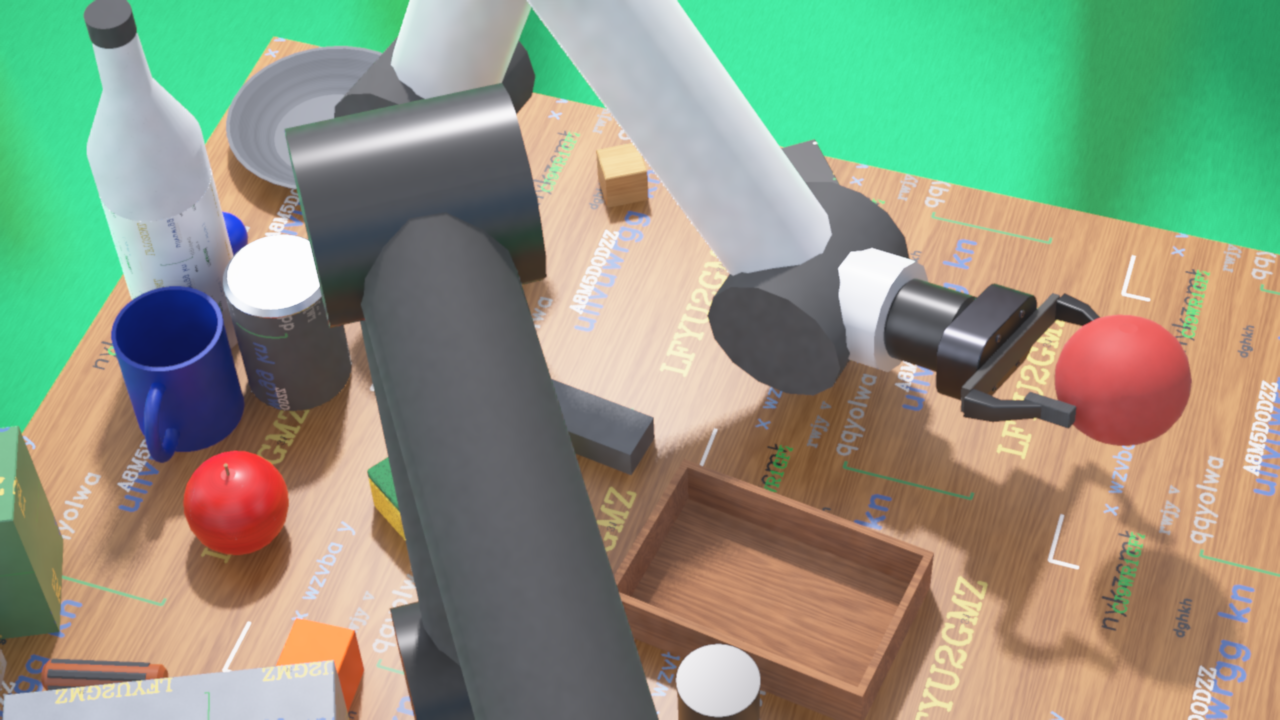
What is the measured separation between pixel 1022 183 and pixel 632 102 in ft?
3.927

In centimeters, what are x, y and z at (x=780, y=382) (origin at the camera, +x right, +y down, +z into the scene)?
(9.5, 1.5, 156.1)

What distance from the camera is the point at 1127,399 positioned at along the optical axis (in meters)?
1.412

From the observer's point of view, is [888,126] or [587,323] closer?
[587,323]

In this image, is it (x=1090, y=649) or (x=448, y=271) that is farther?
(x=1090, y=649)

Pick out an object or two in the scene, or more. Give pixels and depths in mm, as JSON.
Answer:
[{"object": "mug", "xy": [184, 391], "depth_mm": 1557}, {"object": "bottle", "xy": [152, 170], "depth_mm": 1510}]

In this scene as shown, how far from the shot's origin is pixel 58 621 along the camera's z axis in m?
1.514

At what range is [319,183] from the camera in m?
1.040

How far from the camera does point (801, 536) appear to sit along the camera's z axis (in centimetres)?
153.2

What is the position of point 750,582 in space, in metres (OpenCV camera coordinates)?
(0.072, 0.146, 1.518)

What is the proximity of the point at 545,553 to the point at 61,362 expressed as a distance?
1.594 m

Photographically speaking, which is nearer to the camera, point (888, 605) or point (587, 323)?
point (888, 605)

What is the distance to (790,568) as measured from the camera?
1.524 m

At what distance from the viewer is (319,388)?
5.279ft

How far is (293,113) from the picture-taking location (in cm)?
180.9

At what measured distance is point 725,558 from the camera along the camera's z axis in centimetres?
153.1

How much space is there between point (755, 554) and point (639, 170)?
336 mm

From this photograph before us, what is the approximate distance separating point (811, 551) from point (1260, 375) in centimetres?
35.0
